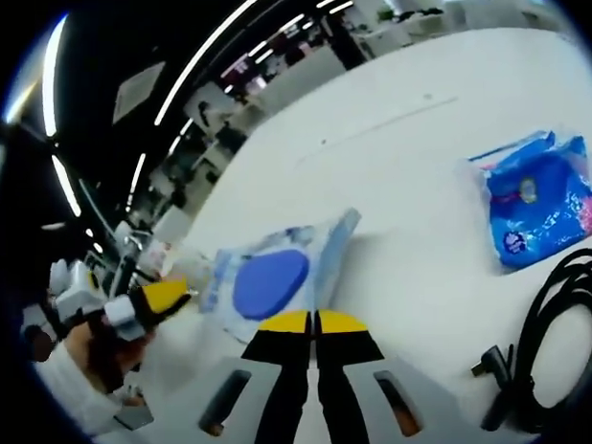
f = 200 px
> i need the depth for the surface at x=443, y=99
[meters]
about 0.192m
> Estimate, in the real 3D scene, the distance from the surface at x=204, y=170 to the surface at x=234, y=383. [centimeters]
about 500.7cm
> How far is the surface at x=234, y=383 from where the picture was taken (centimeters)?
about 4.7cm
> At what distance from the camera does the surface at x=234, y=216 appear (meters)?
about 0.392m
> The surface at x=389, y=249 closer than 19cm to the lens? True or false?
true
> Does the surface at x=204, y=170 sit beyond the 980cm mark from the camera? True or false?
false
